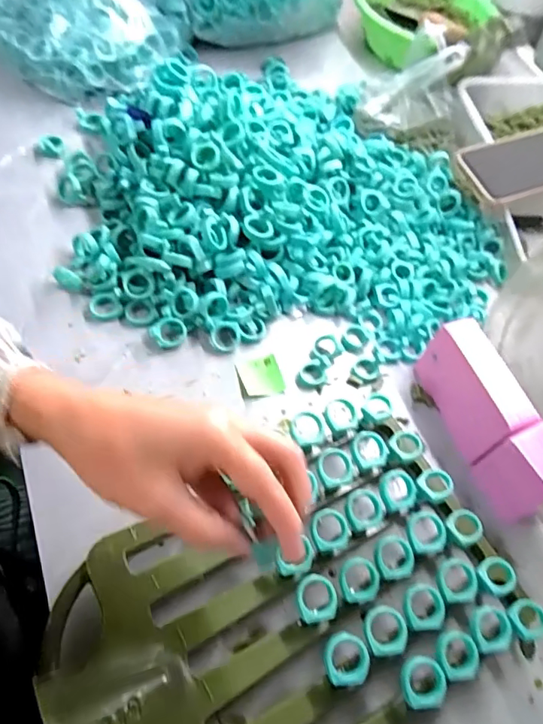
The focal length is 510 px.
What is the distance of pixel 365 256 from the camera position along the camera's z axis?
540 mm

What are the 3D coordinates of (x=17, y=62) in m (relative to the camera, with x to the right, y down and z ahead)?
(-0.293, -0.335, 0.626)

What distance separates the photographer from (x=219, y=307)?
1.642 ft

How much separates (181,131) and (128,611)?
45.1 cm

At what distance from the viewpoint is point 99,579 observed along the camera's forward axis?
313 millimetres

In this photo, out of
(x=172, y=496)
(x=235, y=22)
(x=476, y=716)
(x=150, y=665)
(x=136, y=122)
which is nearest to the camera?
(x=172, y=496)

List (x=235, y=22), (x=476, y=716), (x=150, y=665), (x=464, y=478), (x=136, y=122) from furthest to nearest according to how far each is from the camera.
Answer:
1. (x=235, y=22)
2. (x=136, y=122)
3. (x=464, y=478)
4. (x=476, y=716)
5. (x=150, y=665)

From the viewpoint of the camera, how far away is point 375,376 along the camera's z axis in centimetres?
48.5

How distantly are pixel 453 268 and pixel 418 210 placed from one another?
0.08 m

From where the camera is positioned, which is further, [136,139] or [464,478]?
[136,139]

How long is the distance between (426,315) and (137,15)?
0.49 meters

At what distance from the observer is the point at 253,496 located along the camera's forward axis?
0.875 ft

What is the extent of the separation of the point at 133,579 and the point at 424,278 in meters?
0.41

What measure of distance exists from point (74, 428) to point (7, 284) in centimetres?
30.7

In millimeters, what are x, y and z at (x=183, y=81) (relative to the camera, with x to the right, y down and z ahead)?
(-94, -288, 578)

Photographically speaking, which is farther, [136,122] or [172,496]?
[136,122]

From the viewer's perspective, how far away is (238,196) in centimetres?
51.1

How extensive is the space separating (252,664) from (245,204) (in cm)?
40.0

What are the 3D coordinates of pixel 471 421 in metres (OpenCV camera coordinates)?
(0.172, 0.057, 0.443)

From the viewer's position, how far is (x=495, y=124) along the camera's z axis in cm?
73.1

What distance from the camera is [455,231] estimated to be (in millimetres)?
595

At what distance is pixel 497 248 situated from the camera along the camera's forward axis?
23.77 inches

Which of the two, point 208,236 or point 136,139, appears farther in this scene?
point 136,139
